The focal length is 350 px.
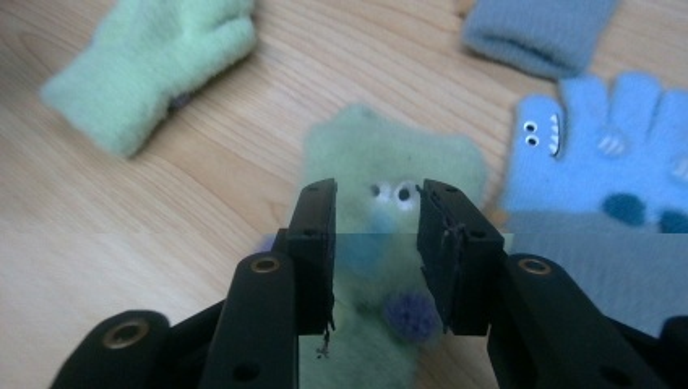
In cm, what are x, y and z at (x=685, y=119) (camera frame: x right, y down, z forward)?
(14.2, -3.1, 14.6)

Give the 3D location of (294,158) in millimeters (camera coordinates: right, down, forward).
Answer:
(-22, -16, 159)

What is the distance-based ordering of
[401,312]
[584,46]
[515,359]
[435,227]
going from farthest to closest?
[584,46], [401,312], [435,227], [515,359]

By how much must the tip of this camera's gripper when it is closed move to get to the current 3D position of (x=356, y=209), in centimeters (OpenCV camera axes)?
(-0.4, -0.1, 0.9)

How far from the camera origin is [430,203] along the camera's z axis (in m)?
0.091

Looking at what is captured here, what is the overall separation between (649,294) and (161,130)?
0.206 metres

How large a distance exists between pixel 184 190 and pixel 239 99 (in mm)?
52

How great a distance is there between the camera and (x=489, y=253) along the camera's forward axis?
7.2 centimetres

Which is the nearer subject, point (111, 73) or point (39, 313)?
point (39, 313)

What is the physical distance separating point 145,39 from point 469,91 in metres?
0.155

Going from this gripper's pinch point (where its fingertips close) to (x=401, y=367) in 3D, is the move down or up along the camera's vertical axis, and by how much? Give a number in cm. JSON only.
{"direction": "down", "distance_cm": 5.4}

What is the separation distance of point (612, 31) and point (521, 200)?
116 mm

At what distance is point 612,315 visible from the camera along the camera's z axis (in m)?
0.105

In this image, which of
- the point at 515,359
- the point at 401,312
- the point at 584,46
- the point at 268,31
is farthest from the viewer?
the point at 268,31

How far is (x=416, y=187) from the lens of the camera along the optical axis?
0.124 m

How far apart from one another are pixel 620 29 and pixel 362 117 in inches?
5.84

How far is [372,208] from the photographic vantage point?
121mm

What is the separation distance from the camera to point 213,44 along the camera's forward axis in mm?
162

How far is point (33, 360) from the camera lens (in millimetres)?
132

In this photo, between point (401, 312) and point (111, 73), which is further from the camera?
point (111, 73)

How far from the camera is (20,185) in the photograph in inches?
6.34

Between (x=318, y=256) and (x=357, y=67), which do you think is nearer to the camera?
(x=318, y=256)

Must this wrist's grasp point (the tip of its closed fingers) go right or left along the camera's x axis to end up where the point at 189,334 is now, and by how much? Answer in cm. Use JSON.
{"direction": "left", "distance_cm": 3.7}

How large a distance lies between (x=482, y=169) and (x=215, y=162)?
0.114m

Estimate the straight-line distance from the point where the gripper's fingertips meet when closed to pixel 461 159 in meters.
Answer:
0.035

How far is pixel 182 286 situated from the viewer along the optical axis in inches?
5.50

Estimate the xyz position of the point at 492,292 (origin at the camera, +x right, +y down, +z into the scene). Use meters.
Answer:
(0.031, 0.021, 0.074)
